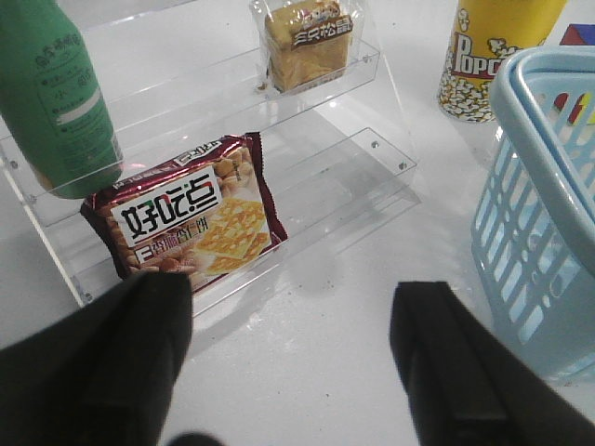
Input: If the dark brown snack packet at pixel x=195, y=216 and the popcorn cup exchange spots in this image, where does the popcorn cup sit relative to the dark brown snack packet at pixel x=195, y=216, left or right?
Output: left
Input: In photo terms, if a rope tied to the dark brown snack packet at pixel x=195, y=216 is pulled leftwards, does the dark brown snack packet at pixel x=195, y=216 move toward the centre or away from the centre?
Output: away from the centre
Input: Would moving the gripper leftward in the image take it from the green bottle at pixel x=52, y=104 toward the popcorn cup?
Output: no
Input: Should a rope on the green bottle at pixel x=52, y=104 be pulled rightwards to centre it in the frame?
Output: yes
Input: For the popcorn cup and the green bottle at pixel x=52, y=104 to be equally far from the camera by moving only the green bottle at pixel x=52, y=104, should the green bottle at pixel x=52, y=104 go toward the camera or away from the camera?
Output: away from the camera
